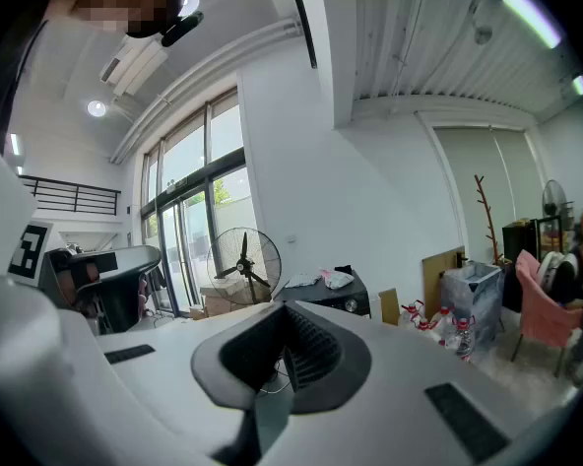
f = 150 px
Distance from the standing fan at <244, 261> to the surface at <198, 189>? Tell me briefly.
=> About 2.17 metres apart.
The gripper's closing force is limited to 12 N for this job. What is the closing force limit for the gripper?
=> 12 N
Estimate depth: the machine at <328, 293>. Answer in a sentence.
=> The depth is 0.97 metres.
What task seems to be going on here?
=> No clear task is visible, as the gripper does not appear to be holding anything.
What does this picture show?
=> It shows a wide-angle view of a bright, white-walled room with tall windows, a fan, a pink chair and a gripper in the foreground.
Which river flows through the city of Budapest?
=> The Danube flows through Budapest.
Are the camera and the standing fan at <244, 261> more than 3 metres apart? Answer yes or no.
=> No.
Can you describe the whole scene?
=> A high-ceilinged room with white walls is seen through a fisheye lens, with tall dark-framed windows on the left and a black-bladed fan in front of them. On the right are a bin with a liner, some bottles, a wooden coat rack and a pink chair with things on it. Pale and dark gripper parts fill the foreground.
